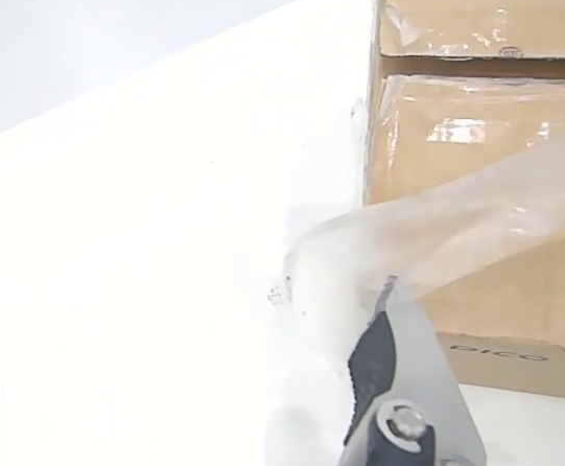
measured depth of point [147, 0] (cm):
141.4
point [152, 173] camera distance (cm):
47.2
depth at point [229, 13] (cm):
136.6
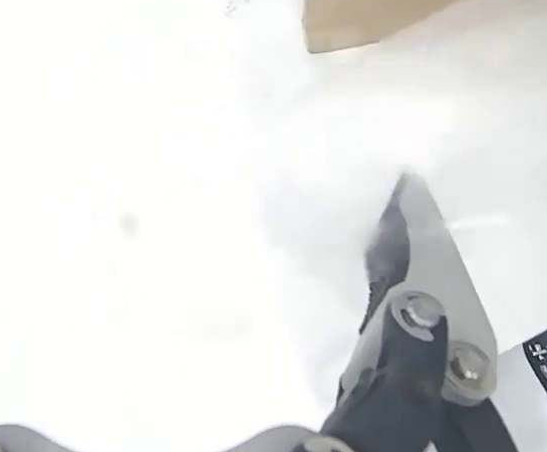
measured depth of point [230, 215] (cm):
38.3
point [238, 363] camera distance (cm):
38.8
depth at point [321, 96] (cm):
37.4
